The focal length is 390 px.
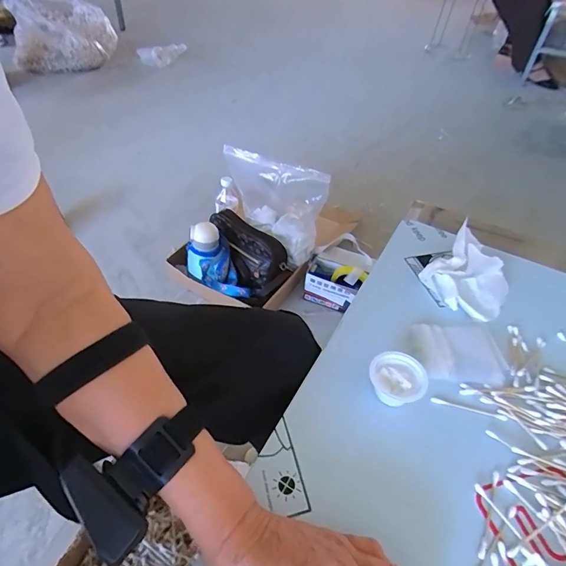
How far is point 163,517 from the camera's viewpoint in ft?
2.110

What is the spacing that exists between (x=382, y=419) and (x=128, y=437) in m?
0.229

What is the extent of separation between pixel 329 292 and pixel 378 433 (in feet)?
2.263

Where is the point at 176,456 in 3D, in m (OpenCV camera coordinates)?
(-0.072, 0.118, 0.262)

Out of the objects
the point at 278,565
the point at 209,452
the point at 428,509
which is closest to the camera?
the point at 278,565

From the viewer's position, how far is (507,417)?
0.376 metres

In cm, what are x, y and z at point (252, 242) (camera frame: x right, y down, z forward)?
(-7.9, -10.7, 101.2)

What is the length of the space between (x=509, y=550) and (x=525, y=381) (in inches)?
6.42

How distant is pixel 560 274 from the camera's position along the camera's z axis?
0.532 meters

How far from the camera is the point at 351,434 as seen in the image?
1.182 ft

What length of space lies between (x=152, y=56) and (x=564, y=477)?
2513 mm

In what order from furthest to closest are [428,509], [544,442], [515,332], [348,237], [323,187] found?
1. [348,237]
2. [323,187]
3. [515,332]
4. [544,442]
5. [428,509]

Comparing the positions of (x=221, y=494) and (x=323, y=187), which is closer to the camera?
(x=221, y=494)

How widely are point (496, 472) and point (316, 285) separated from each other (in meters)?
0.725

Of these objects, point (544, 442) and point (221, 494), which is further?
point (544, 442)

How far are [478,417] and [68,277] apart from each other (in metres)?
0.376

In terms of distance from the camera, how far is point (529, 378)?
0.401 m

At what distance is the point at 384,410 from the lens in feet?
1.236

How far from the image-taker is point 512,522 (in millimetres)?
313

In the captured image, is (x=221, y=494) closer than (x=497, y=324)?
Yes

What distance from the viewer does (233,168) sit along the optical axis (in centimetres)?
101.1

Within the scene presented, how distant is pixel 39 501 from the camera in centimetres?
72.2

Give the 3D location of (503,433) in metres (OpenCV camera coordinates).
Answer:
(0.207, 0.142, 0.364)
